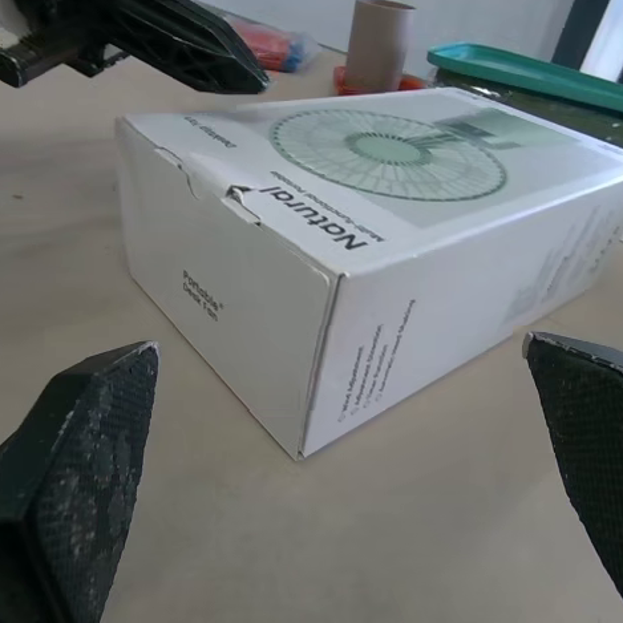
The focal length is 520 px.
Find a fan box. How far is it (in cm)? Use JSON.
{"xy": [340, 247], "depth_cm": 15.5}
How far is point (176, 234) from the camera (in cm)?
21.0
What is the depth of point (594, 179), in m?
0.235
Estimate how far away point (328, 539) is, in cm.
16.9
